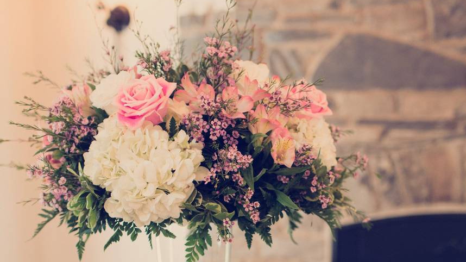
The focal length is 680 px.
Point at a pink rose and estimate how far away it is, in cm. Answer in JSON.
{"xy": [143, 101], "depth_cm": 98.5}
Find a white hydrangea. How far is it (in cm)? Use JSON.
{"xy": [143, 170], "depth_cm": 97.6}
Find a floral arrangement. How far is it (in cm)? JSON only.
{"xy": [187, 148], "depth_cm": 100.3}
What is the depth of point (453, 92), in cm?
180.1
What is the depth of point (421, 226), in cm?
185.8
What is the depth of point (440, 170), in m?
1.82
